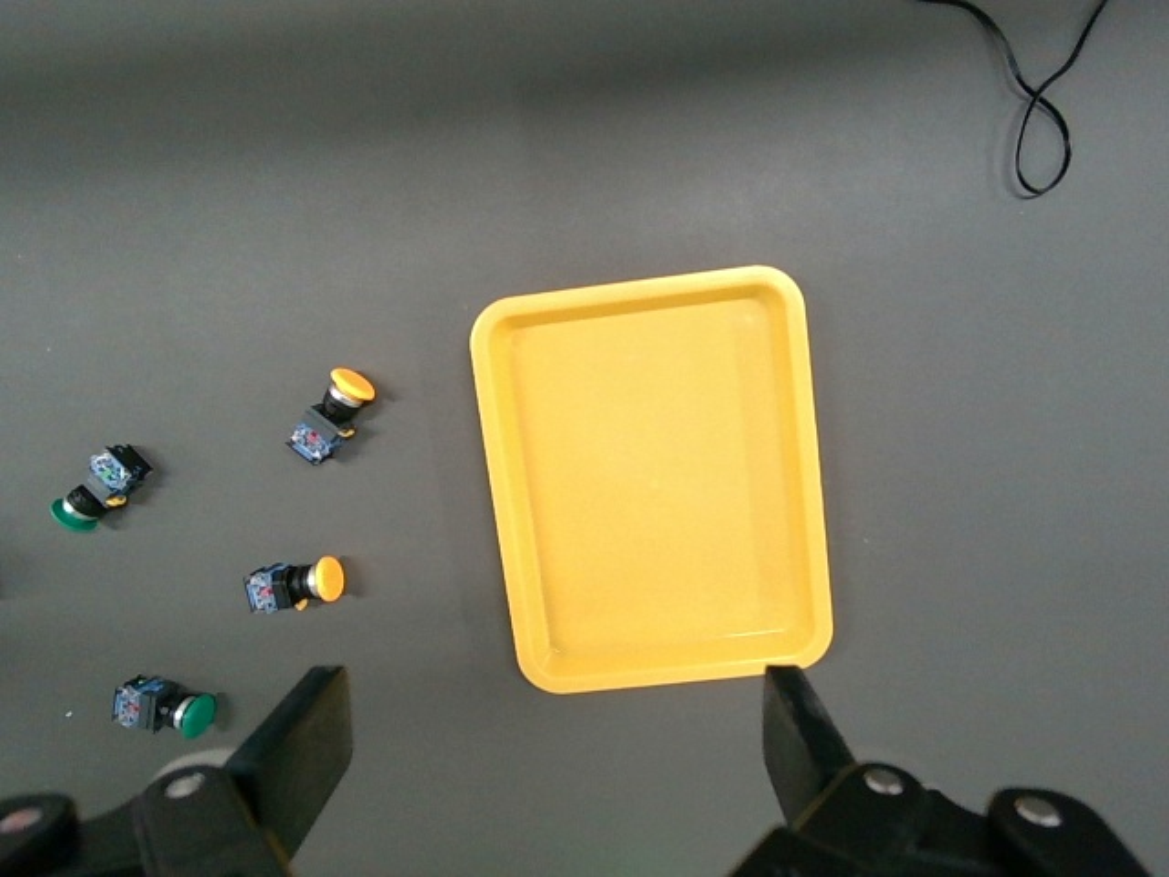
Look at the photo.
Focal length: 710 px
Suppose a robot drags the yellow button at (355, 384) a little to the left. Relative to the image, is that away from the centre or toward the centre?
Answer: away from the centre
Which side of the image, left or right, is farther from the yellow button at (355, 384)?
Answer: right
